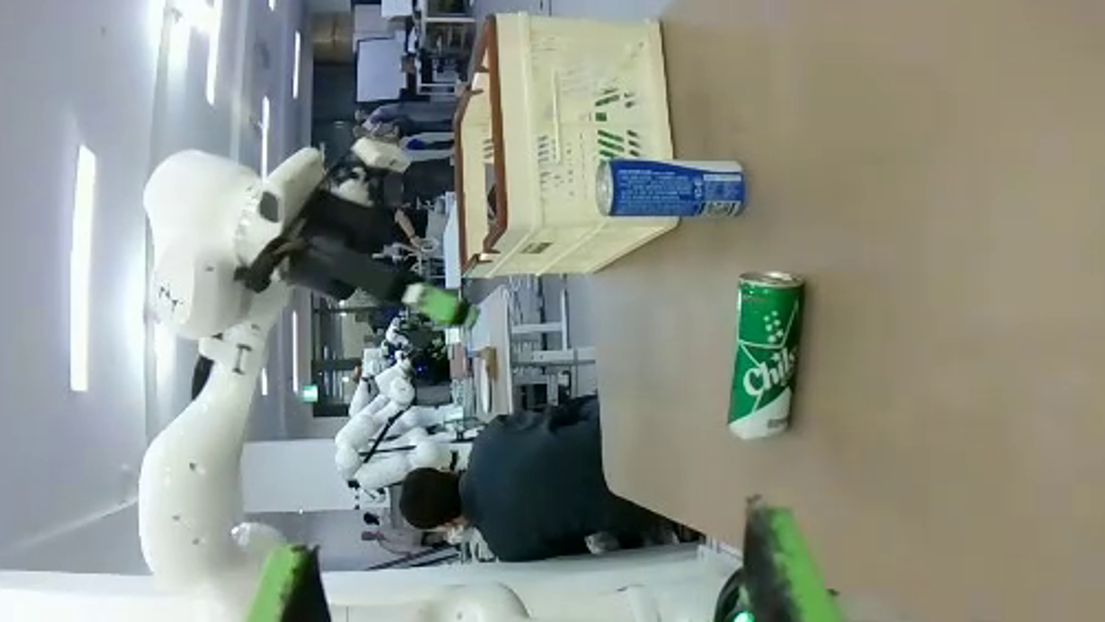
What's the minimum gripper opening that fits around the green can @ x=770, y=296? (Unit: mm) A rough figure will do.

51 mm.

The green can @ x=770, y=296 — how long is it? (Unit: mm) A rough figure will do.

135 mm.

Could you estimate how far the basket @ x=565, y=98 is from the camera? (Unit: mm) A rough figure will do.

853 mm.

Find the real distance, not the image one, between the basket @ x=565, y=98 and the green can @ x=770, y=296. (Unit: mm) A rough figure will do.

367 mm.

